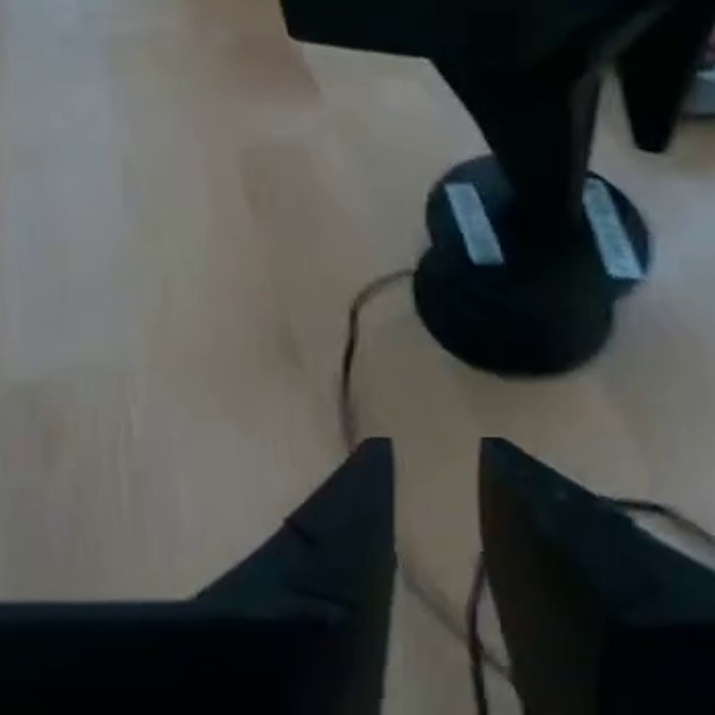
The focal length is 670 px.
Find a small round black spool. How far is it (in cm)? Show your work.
Pixel: (517, 313)
Opposite edges: (430, 230), (606, 341)
Size in pixels = √((606 − 430)² + (341 − 230)²) = 208 px
True size ≈ 6.5 cm
Distance = focal length × true size / size in pixels = 670 × 6.5 / 208 = 20.9 cm
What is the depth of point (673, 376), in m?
0.215
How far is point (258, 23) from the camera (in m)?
0.319
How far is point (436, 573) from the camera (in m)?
0.172
